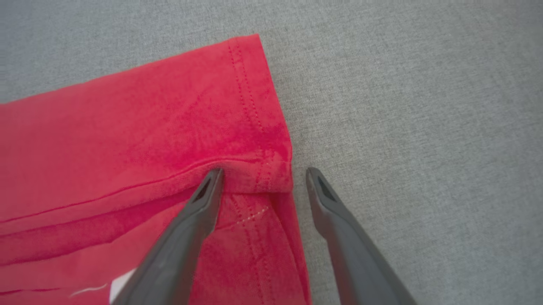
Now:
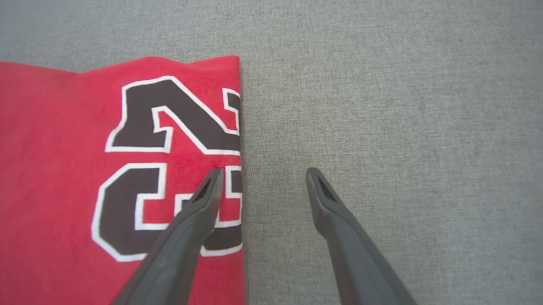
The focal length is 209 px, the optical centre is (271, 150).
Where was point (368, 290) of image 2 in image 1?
on the gripper
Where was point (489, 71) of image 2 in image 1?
[314, 54]
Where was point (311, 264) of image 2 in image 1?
hidden
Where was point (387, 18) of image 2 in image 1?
[216, 19]
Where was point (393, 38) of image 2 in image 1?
[221, 39]
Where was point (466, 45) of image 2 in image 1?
[292, 33]
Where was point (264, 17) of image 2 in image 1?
[100, 39]
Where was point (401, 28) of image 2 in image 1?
[229, 27]
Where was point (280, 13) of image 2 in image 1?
[115, 32]
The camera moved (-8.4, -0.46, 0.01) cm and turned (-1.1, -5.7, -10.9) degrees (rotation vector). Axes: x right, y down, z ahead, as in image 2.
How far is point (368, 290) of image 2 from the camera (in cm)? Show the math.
Same point in image 1: it moves with the camera, so can't triangulate
Estimated depth ≈ 5.3 cm
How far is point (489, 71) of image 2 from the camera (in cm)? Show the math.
Same point in image 1: (314, 54)
Lens distortion: too large to triangulate
Estimated depth ≈ 12.0 cm
